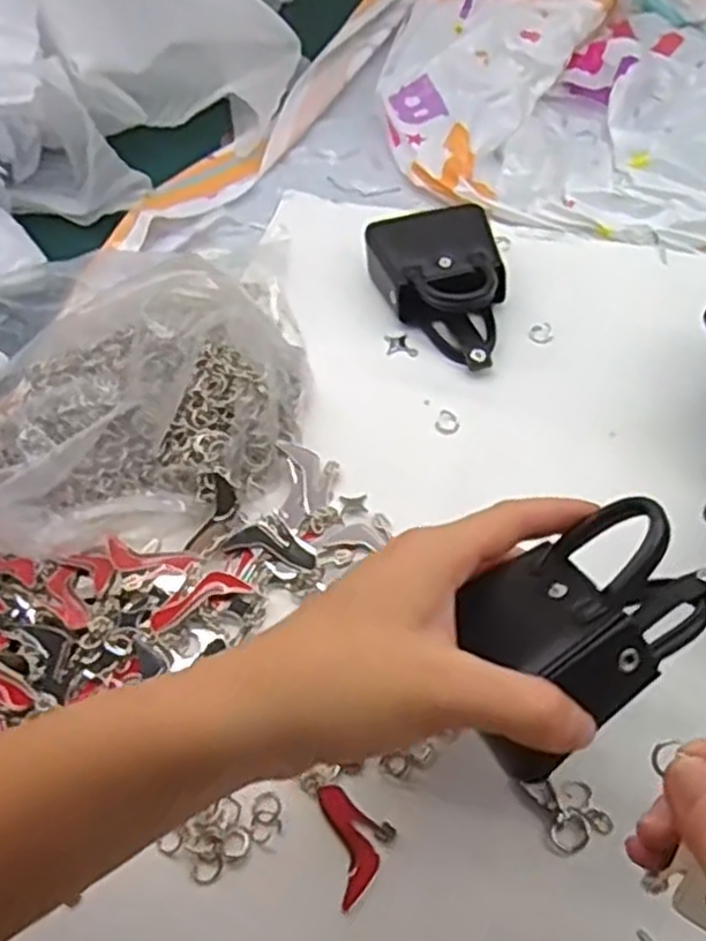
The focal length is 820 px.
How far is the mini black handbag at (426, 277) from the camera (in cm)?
48.8
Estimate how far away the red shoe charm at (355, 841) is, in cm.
32.6
